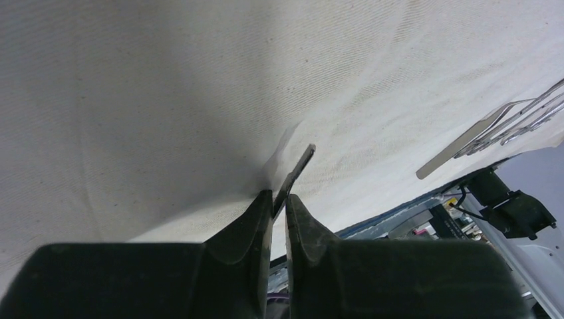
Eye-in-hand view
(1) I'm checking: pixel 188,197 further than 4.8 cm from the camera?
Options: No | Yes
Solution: Yes
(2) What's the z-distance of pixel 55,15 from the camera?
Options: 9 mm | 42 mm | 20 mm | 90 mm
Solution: 42 mm
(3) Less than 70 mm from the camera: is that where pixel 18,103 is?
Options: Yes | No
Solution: Yes
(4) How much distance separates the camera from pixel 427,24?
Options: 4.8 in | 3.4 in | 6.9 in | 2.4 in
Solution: 3.4 in
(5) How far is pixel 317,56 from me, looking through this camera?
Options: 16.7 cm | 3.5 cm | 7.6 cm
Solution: 7.6 cm
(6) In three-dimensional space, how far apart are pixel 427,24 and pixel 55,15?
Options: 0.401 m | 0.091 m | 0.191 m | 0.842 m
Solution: 0.091 m
